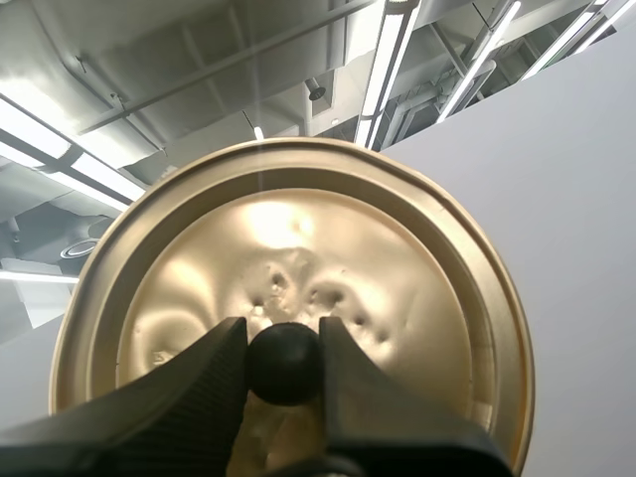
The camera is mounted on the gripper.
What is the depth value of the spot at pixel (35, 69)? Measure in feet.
4.3
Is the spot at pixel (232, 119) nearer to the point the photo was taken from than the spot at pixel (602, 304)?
No
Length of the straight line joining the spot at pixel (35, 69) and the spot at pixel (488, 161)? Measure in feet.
5.2
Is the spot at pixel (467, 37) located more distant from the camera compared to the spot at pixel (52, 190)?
Yes
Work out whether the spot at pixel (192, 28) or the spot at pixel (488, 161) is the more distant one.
spot at pixel (192, 28)
